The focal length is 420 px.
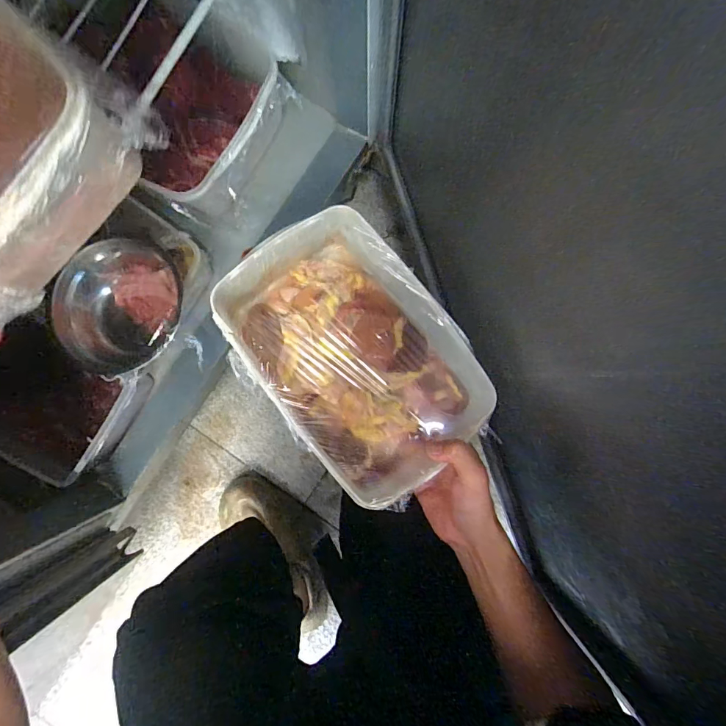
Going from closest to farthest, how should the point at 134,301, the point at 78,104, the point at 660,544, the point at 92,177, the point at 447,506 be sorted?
the point at 78,104
the point at 92,177
the point at 660,544
the point at 447,506
the point at 134,301

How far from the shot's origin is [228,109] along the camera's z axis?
589 mm

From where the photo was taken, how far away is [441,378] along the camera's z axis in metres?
0.466

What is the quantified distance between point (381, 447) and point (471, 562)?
0.463 feet

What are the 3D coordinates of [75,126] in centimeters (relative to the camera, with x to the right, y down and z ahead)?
(-15.3, -12.6, 22.1)

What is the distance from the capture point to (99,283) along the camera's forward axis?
1.724 feet

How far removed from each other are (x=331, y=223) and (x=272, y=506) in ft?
1.847

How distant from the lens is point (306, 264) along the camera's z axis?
18.37 inches

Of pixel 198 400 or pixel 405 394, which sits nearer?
pixel 405 394

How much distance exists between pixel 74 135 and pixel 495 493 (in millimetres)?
615

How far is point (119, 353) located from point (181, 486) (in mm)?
367

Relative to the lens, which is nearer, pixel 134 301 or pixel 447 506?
pixel 447 506

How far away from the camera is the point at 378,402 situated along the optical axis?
436mm

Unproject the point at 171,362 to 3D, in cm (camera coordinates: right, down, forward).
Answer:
(-28.5, -0.1, 61.9)

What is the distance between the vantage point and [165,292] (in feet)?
1.726

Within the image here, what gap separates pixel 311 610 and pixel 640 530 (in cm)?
60.9

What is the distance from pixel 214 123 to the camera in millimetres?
593

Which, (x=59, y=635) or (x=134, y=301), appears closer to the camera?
(x=134, y=301)

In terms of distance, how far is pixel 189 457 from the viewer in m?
0.814

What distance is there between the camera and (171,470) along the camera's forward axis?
812 mm

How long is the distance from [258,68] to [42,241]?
17.74 inches

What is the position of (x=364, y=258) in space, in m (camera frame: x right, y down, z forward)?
(0.001, -0.116, 0.461)

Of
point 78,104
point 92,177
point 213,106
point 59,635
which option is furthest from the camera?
point 59,635
